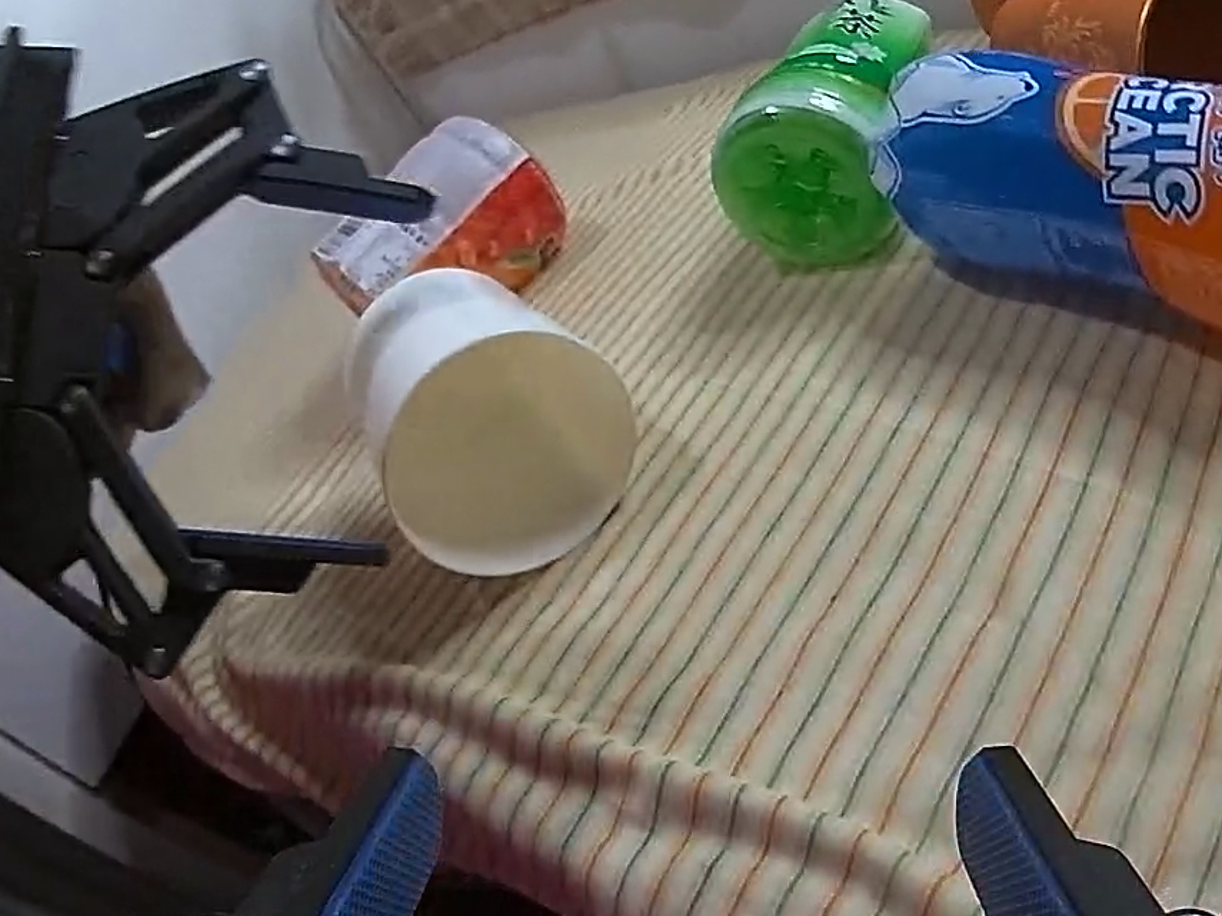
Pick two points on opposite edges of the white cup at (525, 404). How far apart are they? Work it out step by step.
True span ≈ 7.1 cm
Edges: (373, 455), (617, 374)
Span in pixels = √((617 - 373)² + (455 - 374)²) = 257 px
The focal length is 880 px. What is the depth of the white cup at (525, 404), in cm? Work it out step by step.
Distance = focal length · true span / span in pixels = 880 · 7.1 / 257 = 24.3 cm
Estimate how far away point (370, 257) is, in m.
0.336
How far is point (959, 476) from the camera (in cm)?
21.2
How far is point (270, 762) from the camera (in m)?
0.291
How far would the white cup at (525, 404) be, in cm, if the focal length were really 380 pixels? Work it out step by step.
Distance = focal length · true span / span in pixels = 380 · 7.1 / 257 = 10.5 cm
